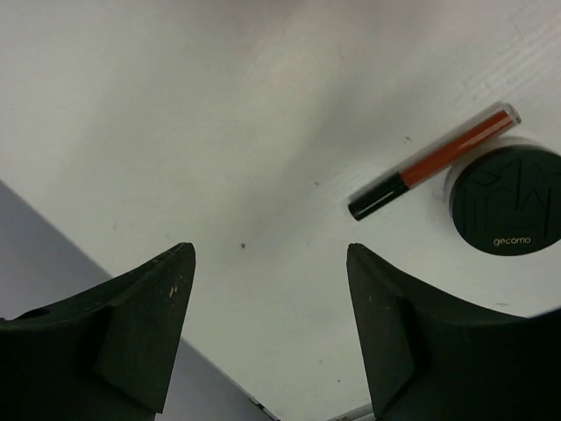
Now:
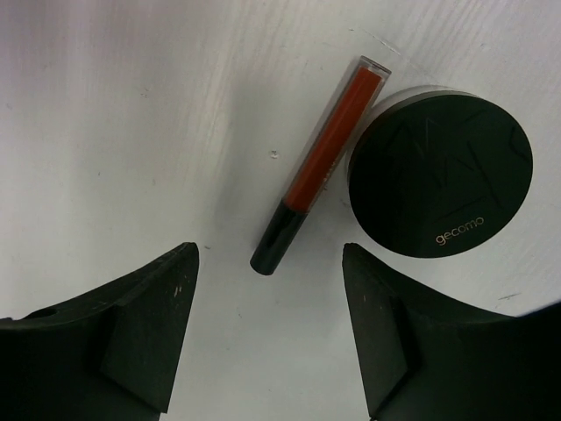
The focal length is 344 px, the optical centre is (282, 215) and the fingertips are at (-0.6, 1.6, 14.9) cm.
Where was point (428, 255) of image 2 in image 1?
[483, 249]
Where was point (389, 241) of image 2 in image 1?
[465, 231]
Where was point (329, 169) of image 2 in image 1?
[440, 167]
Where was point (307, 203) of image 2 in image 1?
[415, 183]
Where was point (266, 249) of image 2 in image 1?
[365, 202]
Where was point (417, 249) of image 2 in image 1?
[480, 243]
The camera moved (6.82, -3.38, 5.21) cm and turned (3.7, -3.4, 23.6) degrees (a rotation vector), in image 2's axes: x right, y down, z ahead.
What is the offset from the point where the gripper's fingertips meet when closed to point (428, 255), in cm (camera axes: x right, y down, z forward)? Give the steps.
Match in image 1: (483, 249)
Lens distortion: small
Corrected for the turn = (483, 249) rotated by (-3.7, 3.4, -23.6) degrees = (512, 182)
Shift in x = 512 − 428 = 84 px
Pixels from centre = 512 − 282 = 230 px
Depth = (focal length × move right − pixels from centre × move ahead) ÷ shift = (344 × 6.82 − 230 × 5.21) ÷ 84 = (2346.08 − 1198.3) ÷ 84 = 1147.78 ÷ 84 = 13.7 cm
Right of the camera = (x − centre x) × depth ÷ focal length = (428 − 282) × 13.7 ÷ 344 = 5.8 cm
Down from the camera = (y − centre y) × depth ÷ focal length = (255 − 215) × 13.7 ÷ 344 = 1.6 cm
From the fingertips = (right, down, depth) − fingertips = (5.8, 1.6, 13.7) − (-0.6, 1.6, 14.9) = (6.4, 0.0, -1.2) cm
Would the fingertips close on that exact spot? no
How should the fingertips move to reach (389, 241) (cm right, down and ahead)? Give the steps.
Match in image 1: (465, 231)
Lens distortion: small
Corrected for the turn = (465, 231) rotated by (-3.7, 3.4, -23.6) degrees = (486, 172)
Shift in x = 486 − 389 = 97 px
Pixels from centre = 486 − 282 = 204 px
Depth = (focal length × move right − pixels from centre × move ahead) ÷ shift = (344 × 6.82 − 204 × 5.21) ÷ 97 = (2346.08 − 1062.84) ÷ 97 = 1283.24 ÷ 97 = 13.2 cm
Right of the camera = (x − centre x) × depth ÷ focal length = (389 − 282) × 13.2 ÷ 344 = 4.1 cm
Down from the camera = (y − centre y) × depth ÷ focal length = (241 − 215) × 13.2 ÷ 344 = 1.0 cm
From the fingertips = (right, down, depth) − fingertips = (4.1, 1.0, 13.2) − (-0.6, 1.6, 14.9) = (4.7, -0.6, -1.7) cm
Would the fingertips close on that exact spot? maybe
